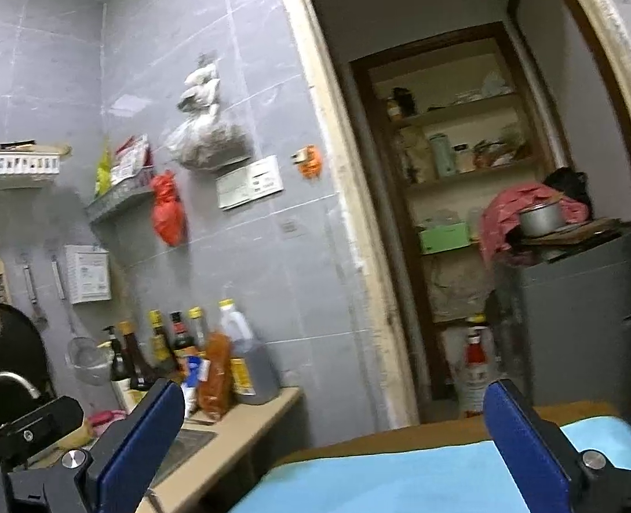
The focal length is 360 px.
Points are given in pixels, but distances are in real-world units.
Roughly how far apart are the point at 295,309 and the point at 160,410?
0.738 metres

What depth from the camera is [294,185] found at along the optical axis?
2.583 feet

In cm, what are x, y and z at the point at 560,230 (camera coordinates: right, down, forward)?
(92.5, -11.1, 111.8)

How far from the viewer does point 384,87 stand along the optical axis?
2007mm

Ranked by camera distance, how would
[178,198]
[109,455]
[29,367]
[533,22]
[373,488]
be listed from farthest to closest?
[533,22], [178,198], [29,367], [373,488], [109,455]

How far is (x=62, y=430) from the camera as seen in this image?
0.125m

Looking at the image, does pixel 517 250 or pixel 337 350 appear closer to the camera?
pixel 337 350

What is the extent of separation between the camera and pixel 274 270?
830 mm

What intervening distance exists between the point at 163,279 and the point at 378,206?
634 millimetres

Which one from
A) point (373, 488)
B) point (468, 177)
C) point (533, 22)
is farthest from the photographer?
point (468, 177)

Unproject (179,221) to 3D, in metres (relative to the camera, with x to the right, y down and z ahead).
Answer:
(-0.352, -0.094, 0.873)

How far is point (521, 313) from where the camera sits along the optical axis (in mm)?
995

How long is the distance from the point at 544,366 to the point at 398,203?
1213 millimetres

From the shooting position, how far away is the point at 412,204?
2.009 meters

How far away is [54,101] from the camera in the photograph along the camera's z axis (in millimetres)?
848

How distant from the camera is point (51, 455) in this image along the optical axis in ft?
1.967

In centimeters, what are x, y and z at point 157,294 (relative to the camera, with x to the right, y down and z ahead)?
(-47.2, 10.7, 98.9)

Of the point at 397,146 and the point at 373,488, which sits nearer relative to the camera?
the point at 373,488

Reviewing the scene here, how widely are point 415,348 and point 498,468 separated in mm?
1692

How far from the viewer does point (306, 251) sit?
79.4 centimetres

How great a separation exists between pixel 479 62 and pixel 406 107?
57.3 cm

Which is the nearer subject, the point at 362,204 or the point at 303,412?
the point at 362,204

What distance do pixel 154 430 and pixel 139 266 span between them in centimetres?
105.5
